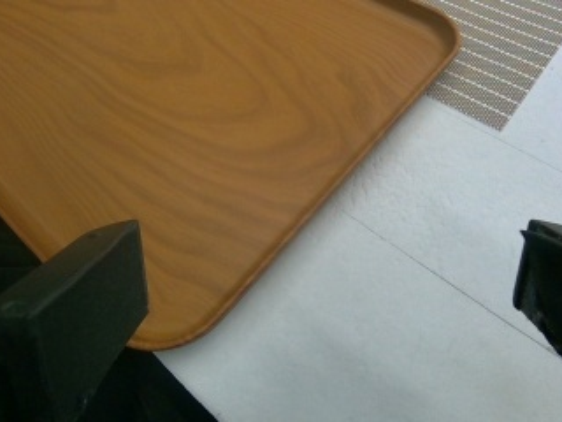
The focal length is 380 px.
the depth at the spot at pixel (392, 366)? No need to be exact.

Looking through the camera, the spot at pixel (392, 366) is about 16 cm away.

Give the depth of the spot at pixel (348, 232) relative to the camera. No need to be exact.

From the look of it, the spot at pixel (348, 232) is 19 cm from the camera.

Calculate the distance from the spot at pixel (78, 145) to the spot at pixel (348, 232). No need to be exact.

Taking depth into account, the spot at pixel (78, 145) and the spot at pixel (348, 232) are 16 cm apart.

